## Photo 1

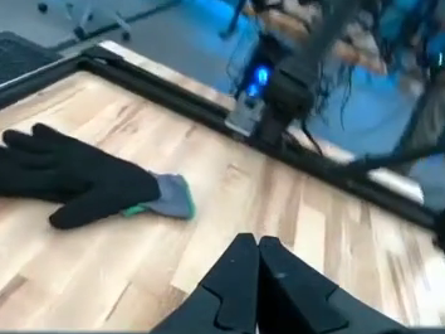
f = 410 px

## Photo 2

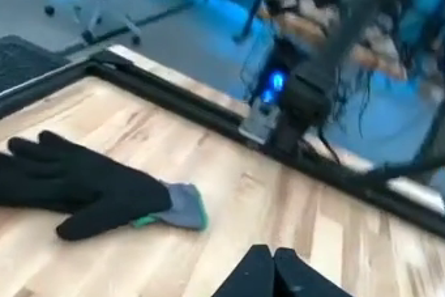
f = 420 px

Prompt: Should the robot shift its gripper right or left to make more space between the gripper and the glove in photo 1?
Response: Right

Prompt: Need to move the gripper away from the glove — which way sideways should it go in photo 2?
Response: Right

